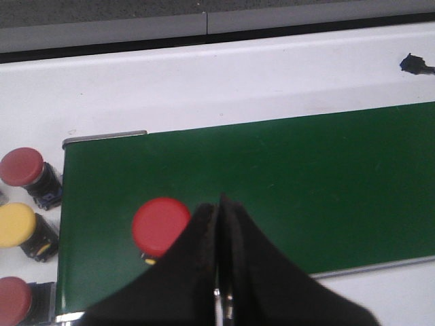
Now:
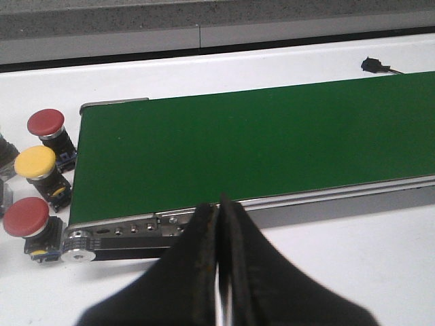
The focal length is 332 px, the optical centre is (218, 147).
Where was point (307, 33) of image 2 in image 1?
[338, 17]
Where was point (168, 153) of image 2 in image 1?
hidden
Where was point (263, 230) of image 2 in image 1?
hidden
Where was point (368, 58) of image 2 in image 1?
[409, 55]
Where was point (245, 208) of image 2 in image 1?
hidden
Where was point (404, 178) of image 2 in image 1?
out of view
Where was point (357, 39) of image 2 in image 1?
[397, 22]
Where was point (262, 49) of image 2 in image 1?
[282, 37]
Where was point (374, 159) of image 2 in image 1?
[416, 227]
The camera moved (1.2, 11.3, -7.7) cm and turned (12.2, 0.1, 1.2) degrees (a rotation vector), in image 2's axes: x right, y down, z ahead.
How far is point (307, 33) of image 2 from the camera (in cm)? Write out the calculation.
Same point in image 1: (338, 17)
Lens distortion: small
Without the rotation = (338, 17) rotated by (-12.2, -0.1, -1.2) degrees = (329, 91)
Shift in y = 91 - 33 = 58 px
Pixels from centre = 91 - 147 = -56 px
Depth = (focal length * move down - pixels from centre * move ahead) / shift = (332 * 11.3 - (-56) * (-7.7)) / 58 = (3751.6 - 431.2) / 58 = 3320.4 / 58 = 57.2 cm
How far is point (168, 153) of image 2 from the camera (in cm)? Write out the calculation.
Same point in image 1: hidden, so can't triangulate
Depth by eye ≈ 35.1 cm
